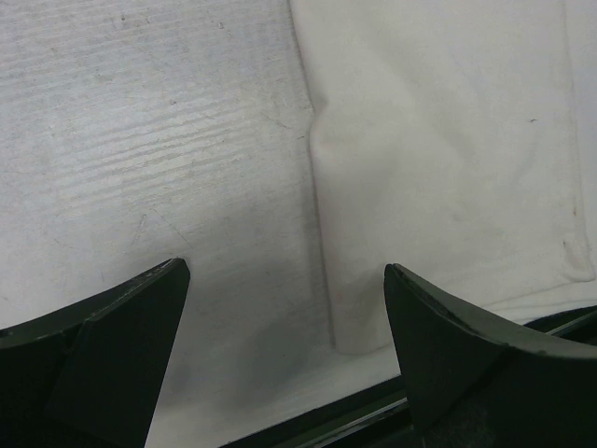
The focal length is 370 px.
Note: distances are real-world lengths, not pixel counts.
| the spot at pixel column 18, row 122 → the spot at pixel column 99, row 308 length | 4 inches |
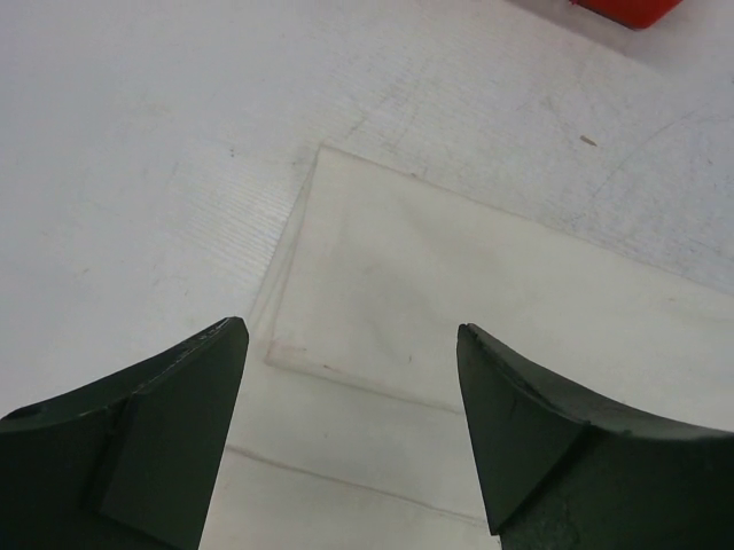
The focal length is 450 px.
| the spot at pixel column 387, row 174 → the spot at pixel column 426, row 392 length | 5 inches |
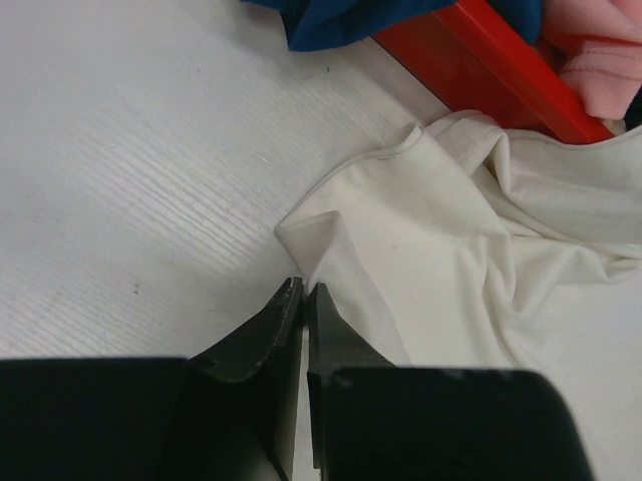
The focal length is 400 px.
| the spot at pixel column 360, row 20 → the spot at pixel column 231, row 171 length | 4 inches |
